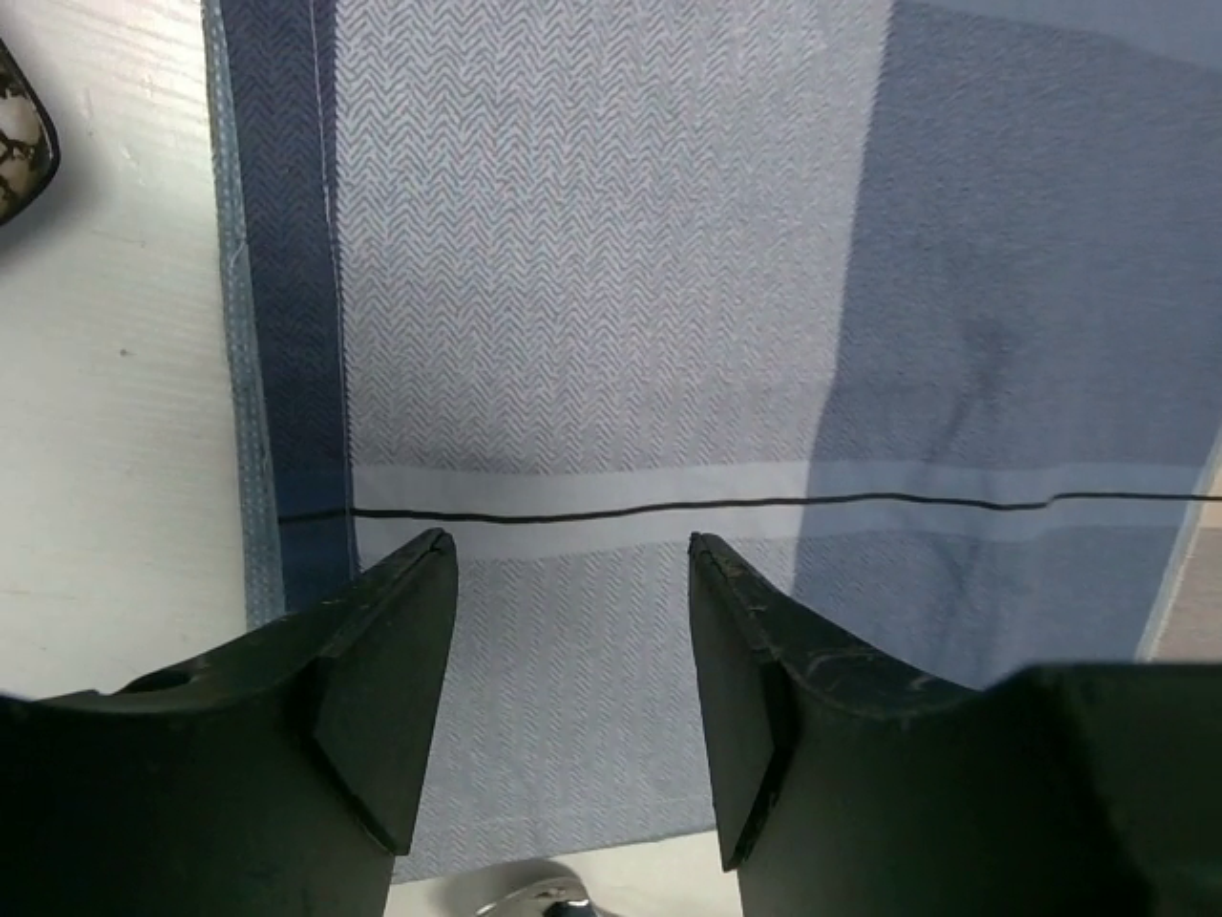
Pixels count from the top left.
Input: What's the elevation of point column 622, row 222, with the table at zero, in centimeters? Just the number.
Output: 0.0
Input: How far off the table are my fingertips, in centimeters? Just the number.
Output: 8.4
